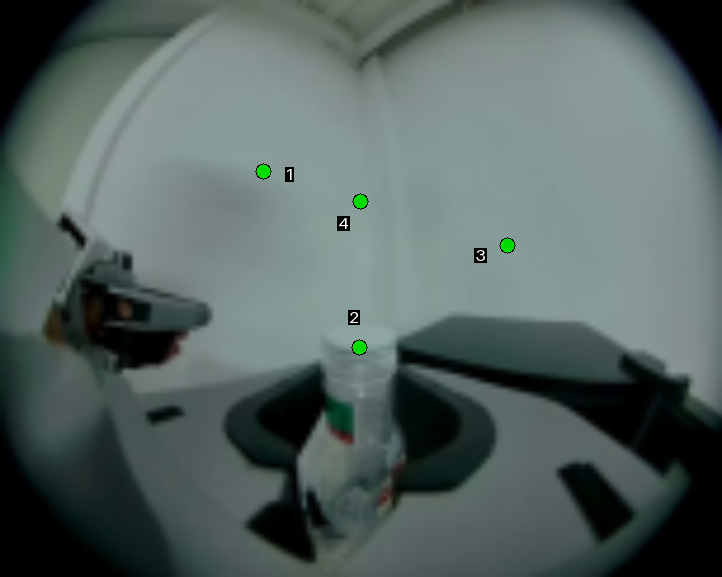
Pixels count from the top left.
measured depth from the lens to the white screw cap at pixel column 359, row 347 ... 7.6 cm.
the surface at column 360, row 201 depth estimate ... 68.3 cm.
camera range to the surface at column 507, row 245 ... 37.8 cm.
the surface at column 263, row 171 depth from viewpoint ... 42.5 cm.
